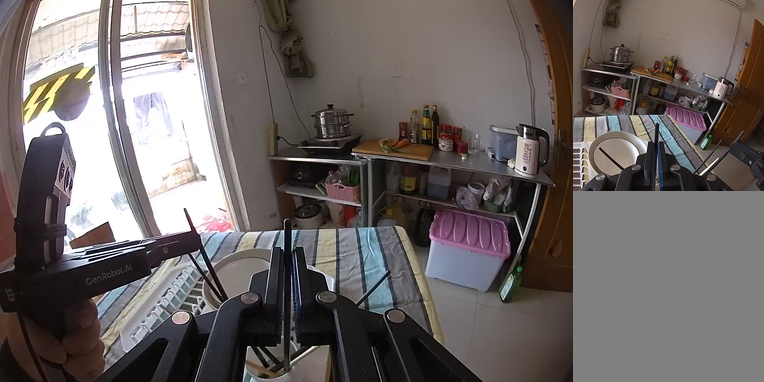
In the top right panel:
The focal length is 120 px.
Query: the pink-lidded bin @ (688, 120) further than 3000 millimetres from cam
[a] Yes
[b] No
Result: [b] No
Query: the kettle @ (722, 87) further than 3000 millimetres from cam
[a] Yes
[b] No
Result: [b] No
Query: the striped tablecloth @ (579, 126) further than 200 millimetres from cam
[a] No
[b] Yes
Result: [b] Yes
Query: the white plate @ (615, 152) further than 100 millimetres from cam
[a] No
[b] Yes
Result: [b] Yes
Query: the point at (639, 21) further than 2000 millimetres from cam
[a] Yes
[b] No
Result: [b] No
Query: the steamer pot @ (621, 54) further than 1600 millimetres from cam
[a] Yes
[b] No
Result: [b] No
